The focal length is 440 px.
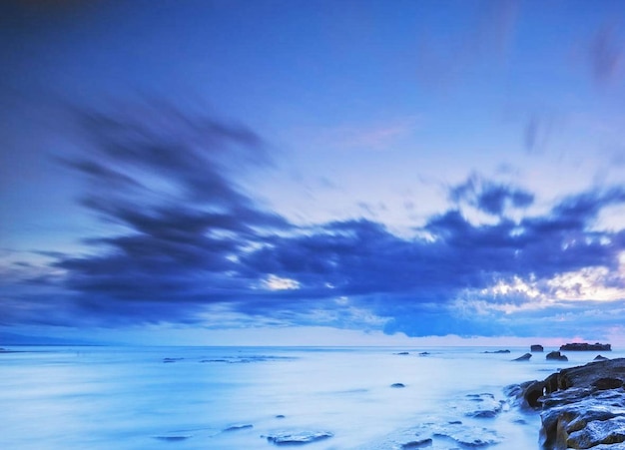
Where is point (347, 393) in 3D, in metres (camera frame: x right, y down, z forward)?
(3.05, 14.53, 37.91)

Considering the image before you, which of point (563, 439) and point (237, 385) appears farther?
point (237, 385)

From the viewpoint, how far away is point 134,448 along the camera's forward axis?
65.0ft

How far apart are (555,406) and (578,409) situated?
4.77 meters

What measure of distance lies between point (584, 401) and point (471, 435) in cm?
510

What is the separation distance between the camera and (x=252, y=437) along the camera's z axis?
20359 millimetres

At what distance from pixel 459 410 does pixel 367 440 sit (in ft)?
28.3

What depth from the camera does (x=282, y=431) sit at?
2123 centimetres

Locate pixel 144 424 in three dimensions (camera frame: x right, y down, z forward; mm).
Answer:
(-9732, 11551, 25469)

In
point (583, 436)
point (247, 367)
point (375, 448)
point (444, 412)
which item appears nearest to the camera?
point (583, 436)

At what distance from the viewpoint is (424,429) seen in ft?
65.5

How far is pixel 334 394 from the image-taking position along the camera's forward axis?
1475 inches

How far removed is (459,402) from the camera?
29422 millimetres

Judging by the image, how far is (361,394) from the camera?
3669 centimetres

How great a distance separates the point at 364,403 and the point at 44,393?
30.4m

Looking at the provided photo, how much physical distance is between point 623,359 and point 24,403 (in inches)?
1613

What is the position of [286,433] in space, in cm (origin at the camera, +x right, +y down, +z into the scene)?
(-122, 959, 2023)

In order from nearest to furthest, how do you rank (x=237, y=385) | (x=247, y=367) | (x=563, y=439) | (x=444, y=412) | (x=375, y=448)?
(x=563, y=439)
(x=375, y=448)
(x=444, y=412)
(x=237, y=385)
(x=247, y=367)

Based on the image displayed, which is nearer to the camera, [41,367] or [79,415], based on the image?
[79,415]

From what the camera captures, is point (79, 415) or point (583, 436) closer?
point (583, 436)

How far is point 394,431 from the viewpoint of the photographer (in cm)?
2066

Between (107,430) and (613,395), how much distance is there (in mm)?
24013

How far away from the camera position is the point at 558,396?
60.4 ft
